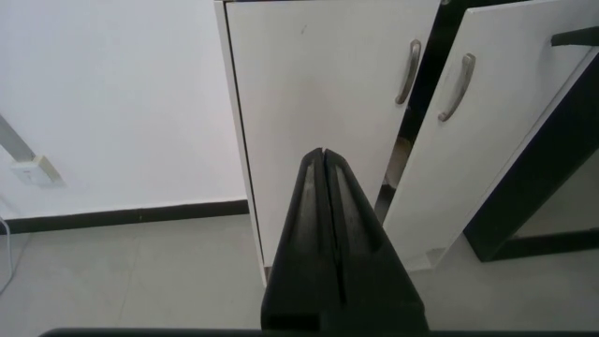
| the spot at x=254, y=289 depth value | 83 cm |
| point-to-point distance the spot at x=362, y=120–the spot at x=254, y=289 | 60 cm |
| viewer distance to the spot at x=536, y=121 | 49 cm |
| range to the spot at x=362, y=120 | 43 cm |
| depth to the spot at x=352, y=69 | 37 cm |
| the spot at x=561, y=269 depth value | 90 cm |
| 3D dist the spot at x=352, y=69 to the spot at x=561, y=269 | 98 cm |
